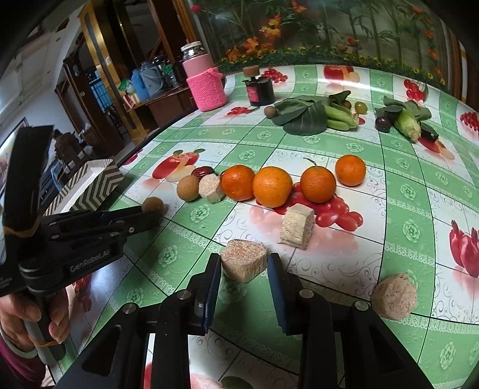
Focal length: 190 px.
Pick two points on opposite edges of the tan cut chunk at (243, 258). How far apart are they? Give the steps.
Actual size ≈ 3.0 cm
Edge pixels: (241, 282), (245, 239)
Size in pixels = sqrt((245 - 241)^2 + (282 - 239)^2) = 43 px
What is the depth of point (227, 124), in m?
0.312
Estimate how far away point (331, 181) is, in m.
0.133
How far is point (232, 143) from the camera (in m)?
0.256
